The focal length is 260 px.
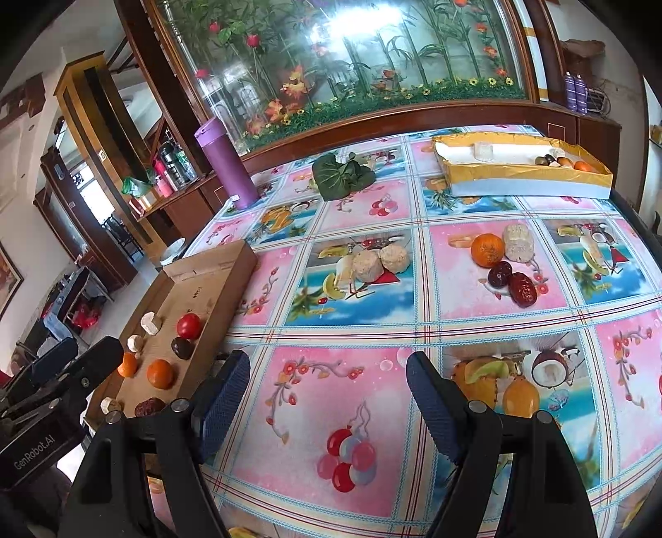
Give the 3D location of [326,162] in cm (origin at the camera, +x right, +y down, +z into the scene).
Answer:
(-0.2, -20.2, 38.4)

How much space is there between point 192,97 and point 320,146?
34.00 inches

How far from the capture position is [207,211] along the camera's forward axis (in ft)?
4.750

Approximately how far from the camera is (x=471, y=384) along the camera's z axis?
5.67 inches

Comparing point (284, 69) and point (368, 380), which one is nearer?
point (368, 380)

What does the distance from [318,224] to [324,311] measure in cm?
16.4

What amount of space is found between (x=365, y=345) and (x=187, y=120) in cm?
180.8

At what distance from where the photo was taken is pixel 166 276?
392mm

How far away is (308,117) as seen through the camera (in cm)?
114.3

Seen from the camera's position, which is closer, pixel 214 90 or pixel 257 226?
pixel 257 226

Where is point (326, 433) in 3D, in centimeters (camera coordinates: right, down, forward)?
(0.0, 10.3, 15.7)

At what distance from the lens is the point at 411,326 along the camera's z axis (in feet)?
0.640

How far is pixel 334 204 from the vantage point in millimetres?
390

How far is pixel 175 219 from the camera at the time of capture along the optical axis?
1.550 metres

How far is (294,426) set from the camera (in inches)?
6.57

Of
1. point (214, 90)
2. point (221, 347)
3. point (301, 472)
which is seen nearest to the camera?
point (301, 472)

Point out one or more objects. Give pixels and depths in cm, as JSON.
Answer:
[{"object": "tablecloth", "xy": [331, 414], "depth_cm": 16.6}, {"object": "cloth", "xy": [483, 309], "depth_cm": 17.9}]

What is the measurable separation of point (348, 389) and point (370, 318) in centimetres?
6.6
